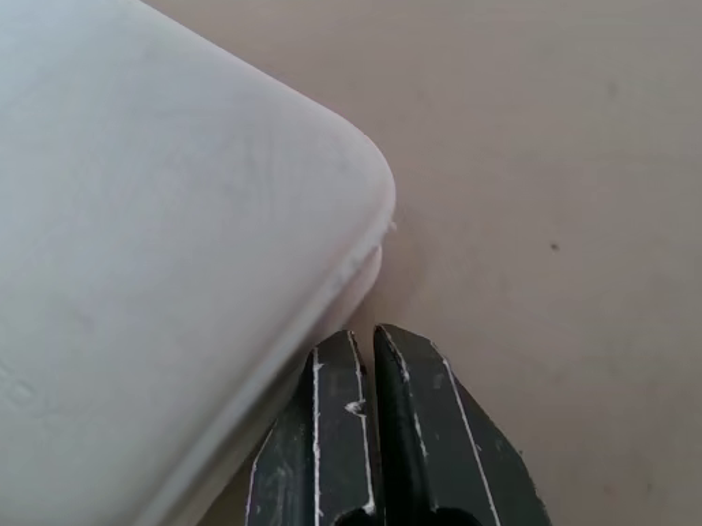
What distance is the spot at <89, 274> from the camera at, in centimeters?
Looks like 8.2 cm.
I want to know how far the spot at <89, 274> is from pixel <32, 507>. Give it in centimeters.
Roughly 3.4 cm in a straight line.
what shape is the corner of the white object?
smooth and rounded
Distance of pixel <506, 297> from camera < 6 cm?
No.
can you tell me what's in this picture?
a close-up of a black gripper with worn edges next to the corner of a smooth white object, over a plain beige-brown surface.
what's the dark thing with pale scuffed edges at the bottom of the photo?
it's the pair of jaws on the gripper.
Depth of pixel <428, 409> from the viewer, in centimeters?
I'd say 6.8 cm.
